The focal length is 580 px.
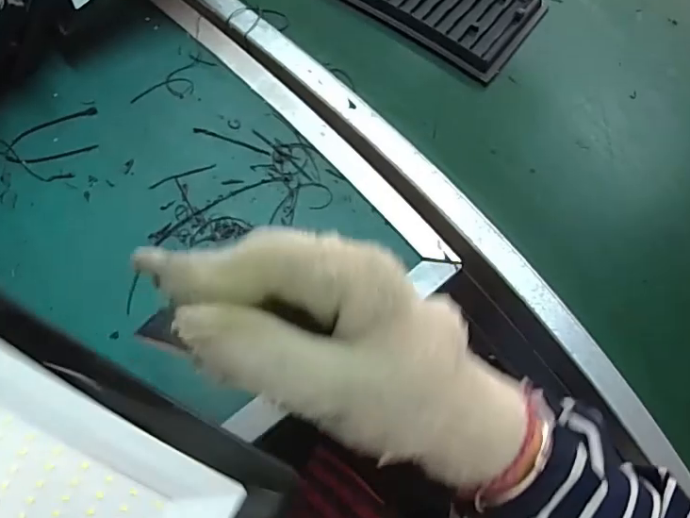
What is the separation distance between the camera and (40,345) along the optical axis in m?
0.206

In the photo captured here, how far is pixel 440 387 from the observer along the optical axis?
220 mm

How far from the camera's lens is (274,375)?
0.211m

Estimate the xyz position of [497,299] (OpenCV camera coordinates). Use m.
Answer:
(0.114, 0.027, 0.419)

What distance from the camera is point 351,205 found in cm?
39.5

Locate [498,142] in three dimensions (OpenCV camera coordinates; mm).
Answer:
(122, -91, 437)

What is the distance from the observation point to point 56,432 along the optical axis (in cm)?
21.0

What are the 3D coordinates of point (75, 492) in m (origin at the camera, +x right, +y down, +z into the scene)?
(-0.111, 0.098, 0.210)

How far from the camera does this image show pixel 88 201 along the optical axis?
388 mm

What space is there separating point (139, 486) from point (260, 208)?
0.211m

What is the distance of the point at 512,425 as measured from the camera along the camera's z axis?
0.242 metres

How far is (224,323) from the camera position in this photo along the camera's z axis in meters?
0.210

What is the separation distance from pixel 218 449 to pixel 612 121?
411mm

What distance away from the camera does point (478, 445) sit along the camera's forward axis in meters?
0.238
